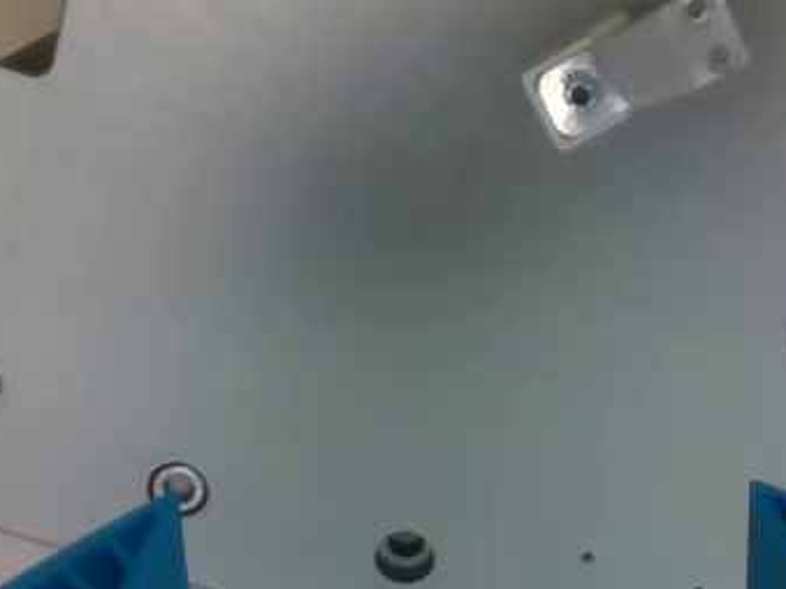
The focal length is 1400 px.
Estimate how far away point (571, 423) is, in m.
0.401
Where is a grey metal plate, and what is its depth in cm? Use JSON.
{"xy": [279, 244], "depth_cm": 38.0}
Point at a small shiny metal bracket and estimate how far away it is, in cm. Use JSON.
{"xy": [624, 66], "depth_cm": 33.7}
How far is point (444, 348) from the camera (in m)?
0.392
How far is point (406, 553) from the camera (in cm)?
41.9
